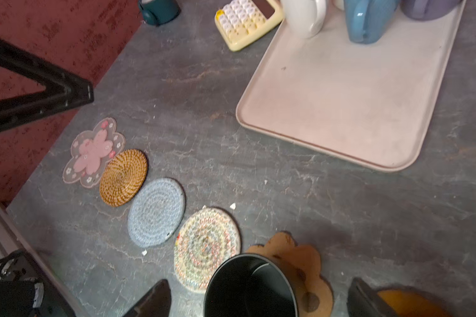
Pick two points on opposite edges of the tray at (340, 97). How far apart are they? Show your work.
Real span ≈ 27.9 cm
Opposite edges: (274, 36), (439, 89)
Span in pixels = √((439 - 274)² + (89 - 36)²) = 173 px
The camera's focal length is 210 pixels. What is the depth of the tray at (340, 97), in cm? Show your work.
Distance = focal length × real span / span in pixels = 210 × 27.9 / 173 = 33.9 cm
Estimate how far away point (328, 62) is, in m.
0.36
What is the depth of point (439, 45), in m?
0.31
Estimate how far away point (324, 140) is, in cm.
31.0
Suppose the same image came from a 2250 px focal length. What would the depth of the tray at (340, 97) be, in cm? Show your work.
Distance = focal length × real span / span in pixels = 2250 × 27.9 / 173 = 362.9 cm
